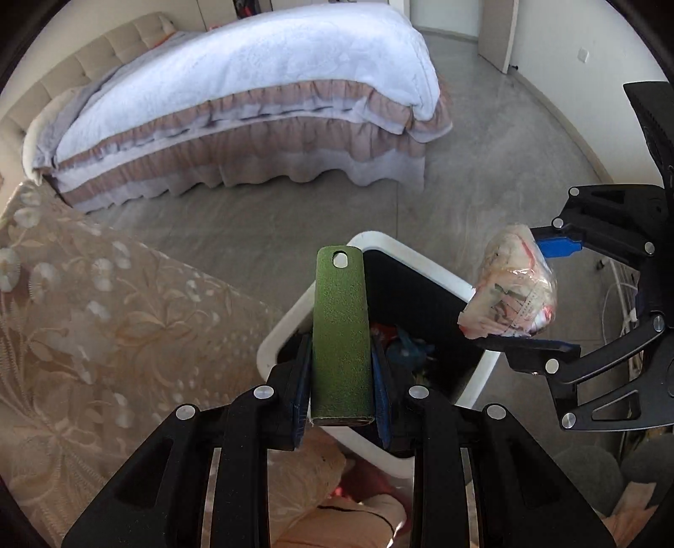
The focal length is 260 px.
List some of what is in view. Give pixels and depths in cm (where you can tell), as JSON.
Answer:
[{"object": "white-rimmed bin", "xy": [413, 257], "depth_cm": 27.5}, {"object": "beige embroidered cloth", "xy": [97, 321]}, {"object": "pale blue cover", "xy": [253, 84], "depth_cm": 42.1}]

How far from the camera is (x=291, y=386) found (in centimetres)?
7.9

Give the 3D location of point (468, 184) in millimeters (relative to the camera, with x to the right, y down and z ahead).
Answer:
(402, -303, 696)

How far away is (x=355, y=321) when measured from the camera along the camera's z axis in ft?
0.350

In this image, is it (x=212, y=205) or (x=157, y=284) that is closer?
(x=157, y=284)

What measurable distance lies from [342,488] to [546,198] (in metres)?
1.018

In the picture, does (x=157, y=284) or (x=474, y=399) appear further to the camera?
(x=474, y=399)

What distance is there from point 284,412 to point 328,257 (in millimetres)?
76

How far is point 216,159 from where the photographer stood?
2.140 ft

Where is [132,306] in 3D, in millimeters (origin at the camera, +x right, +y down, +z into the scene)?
(-151, 18, 146)

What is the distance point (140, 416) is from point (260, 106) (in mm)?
589

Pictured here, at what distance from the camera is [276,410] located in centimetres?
7.2

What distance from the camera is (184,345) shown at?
208 mm

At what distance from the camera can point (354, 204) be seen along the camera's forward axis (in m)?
0.689

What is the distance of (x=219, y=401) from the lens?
0.965 ft

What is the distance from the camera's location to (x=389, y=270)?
31.0cm

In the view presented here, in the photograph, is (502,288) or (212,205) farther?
(212,205)

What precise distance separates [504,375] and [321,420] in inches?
21.81
